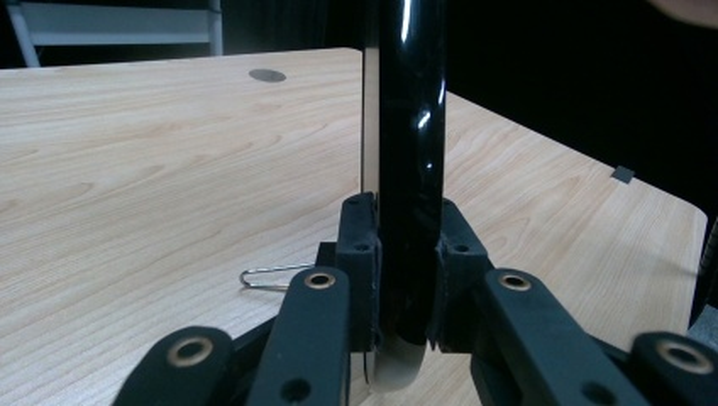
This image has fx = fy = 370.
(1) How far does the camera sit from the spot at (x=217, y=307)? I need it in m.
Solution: roughly 0.206 m
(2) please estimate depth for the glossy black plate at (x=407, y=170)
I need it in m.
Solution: roughly 0.079 m
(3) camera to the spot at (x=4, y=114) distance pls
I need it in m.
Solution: roughly 0.310 m
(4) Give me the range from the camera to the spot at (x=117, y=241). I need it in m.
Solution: roughly 0.228 m
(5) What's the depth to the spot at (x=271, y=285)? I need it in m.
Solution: roughly 0.225 m
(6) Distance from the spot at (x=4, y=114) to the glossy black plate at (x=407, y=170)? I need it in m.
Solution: roughly 0.394 m
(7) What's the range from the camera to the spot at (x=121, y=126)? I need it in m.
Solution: roughly 0.331 m
